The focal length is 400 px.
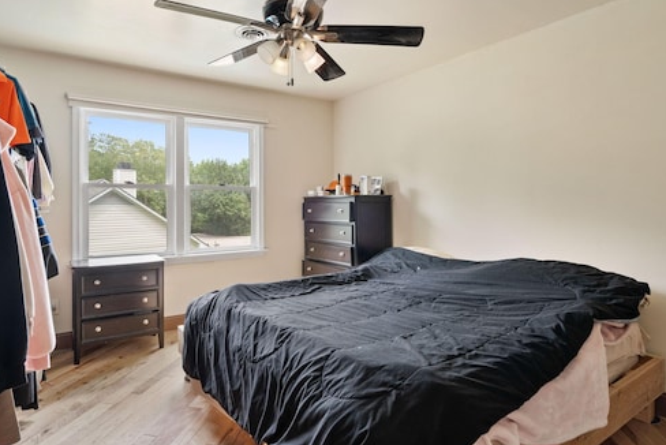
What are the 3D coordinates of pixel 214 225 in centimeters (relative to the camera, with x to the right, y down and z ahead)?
(-122, 3, 409)

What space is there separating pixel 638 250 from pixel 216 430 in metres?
2.61

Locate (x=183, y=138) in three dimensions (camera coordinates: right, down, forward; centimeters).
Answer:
(-145, -81, 379)

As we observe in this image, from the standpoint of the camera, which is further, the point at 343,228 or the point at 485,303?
the point at 343,228

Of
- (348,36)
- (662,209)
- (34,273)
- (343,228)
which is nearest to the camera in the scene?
(34,273)

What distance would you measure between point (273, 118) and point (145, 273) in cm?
206

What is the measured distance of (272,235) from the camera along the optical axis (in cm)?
434

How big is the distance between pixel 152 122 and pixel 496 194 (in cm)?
311

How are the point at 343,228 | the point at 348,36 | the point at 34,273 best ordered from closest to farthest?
the point at 34,273
the point at 348,36
the point at 343,228

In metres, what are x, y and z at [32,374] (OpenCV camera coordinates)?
(-1.04, 0.52, 1.38)

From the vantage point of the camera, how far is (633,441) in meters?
2.13

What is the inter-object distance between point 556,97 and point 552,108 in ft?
0.25

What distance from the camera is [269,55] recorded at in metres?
2.04

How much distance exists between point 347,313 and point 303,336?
1.41 feet

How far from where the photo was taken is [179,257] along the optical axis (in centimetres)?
379

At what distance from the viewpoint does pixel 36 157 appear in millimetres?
2008

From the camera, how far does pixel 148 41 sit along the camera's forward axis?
2882 mm

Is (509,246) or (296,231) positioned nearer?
(509,246)

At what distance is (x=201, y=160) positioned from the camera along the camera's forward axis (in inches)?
156

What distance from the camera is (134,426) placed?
217cm

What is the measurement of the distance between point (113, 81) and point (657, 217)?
409 cm

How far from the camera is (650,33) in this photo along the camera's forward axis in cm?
231

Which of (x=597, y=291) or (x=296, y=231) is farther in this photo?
(x=296, y=231)
